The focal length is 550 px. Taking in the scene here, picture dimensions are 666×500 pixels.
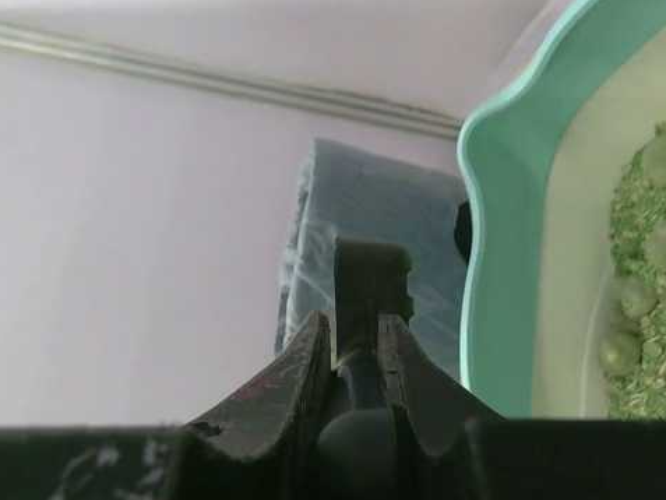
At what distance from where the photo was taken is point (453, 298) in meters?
0.42

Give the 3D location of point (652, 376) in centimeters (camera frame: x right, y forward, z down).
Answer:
(22.2, 36.2, 8.8)

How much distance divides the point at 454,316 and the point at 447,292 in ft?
0.06

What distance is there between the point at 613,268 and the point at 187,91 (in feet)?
2.40

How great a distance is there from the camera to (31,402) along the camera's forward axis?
0.79 m

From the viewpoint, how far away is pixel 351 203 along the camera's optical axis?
429 mm

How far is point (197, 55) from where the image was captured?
0.89 m

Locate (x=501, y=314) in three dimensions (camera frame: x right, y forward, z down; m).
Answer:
(0.123, 0.388, 0.047)

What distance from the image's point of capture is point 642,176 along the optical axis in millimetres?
396

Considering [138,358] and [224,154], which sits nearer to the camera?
[138,358]

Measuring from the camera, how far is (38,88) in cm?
87.9

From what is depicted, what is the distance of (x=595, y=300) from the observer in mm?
415

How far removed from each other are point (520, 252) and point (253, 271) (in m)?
0.54

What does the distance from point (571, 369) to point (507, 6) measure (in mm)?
488

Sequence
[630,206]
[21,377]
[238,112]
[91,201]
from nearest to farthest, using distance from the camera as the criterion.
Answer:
1. [630,206]
2. [21,377]
3. [91,201]
4. [238,112]

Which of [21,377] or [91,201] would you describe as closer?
[21,377]

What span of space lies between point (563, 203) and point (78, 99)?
0.77 m

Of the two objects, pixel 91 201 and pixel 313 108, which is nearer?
pixel 91 201

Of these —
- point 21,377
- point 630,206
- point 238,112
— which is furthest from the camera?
point 238,112

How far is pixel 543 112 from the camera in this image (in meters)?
0.38

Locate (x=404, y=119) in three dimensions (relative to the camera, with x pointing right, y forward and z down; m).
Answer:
(0.125, 0.947, -0.228)

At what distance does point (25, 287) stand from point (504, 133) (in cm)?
72.3

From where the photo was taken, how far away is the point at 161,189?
876mm
